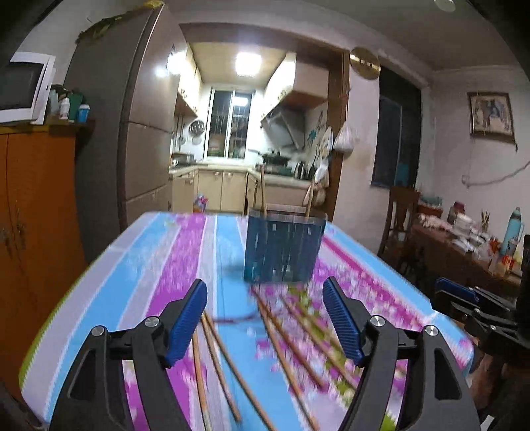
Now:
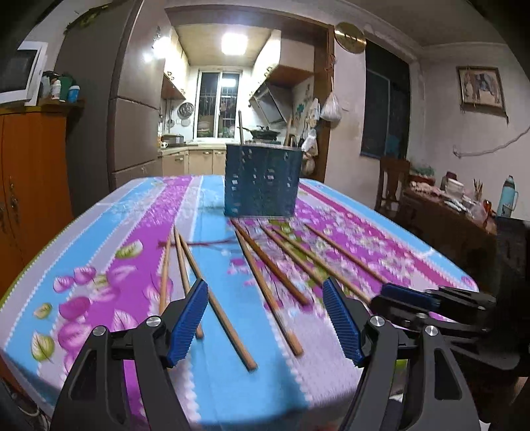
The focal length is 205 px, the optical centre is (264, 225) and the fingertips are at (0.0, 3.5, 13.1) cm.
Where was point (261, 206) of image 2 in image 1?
[282, 276]
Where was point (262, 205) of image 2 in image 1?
[282, 276]
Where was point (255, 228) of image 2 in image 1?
[276, 299]
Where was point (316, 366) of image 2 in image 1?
out of view
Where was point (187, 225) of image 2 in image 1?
[209, 294]
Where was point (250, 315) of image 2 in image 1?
[278, 399]
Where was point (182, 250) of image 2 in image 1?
[209, 329]
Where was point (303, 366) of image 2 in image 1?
out of view
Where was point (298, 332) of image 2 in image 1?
[316, 413]
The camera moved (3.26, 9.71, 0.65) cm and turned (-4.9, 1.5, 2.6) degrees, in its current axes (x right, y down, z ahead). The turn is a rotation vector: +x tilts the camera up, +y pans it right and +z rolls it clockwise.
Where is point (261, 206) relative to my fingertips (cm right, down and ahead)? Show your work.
In image 1: (282, 276)
Lens distortion: small
With the camera's turn undone = (282, 276) rotated by (4.9, -1.5, -2.6) degrees = (278, 257)
Disparity in y = 257 - 206 = 51 px
Pixels from centre = 257 - 225 = 32 px
Depth = (focal length * move down - pixels from centre * move ahead) / disparity = (205 * 9.71 - 32 * 0.65) / 51 = (1990.55 - 20.8) / 51 = 1969.75 / 51 = 38.6 cm
Right of the camera ≈ -0.4 cm
Down from the camera ≈ -3.7 cm
From the fingertips = (right, down, depth) - fingertips = (-0.4, -3.7, 38.6) - (0.0, 3.5, 13.1) = (-0.4, -7.2, 25.5) cm
Would closing now pinch that exact spot? no
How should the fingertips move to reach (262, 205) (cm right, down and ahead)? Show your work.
In image 1: (282, 276)
Lens distortion: small
With the camera's turn undone = (282, 276) rotated by (4.9, -1.5, -2.6) degrees = (278, 257)
Disparity in y = 257 - 205 = 52 px
Pixels from centre = 257 - 225 = 32 px
Depth = (focal length * move down - pixels from centre * move ahead) / disparity = (205 * 9.71 - 32 * 0.65) / 52 = (1990.55 - 20.8) / 52 = 1969.75 / 52 = 37.9 cm
Right of the camera = (x - centre x) * depth / focal length = (262 - 264) * 37.9 / 205 = -0.4 cm
Down from the camera = (y - centre y) * depth / focal length = (205 - 225) * 37.9 / 205 = -3.7 cm
From the fingertips = (right, down, depth) - fingertips = (-0.4, -3.7, 37.9) - (0.0, 3.5, 13.1) = (-0.4, -7.2, 24.8) cm
Would closing now pinch that exact spot? no
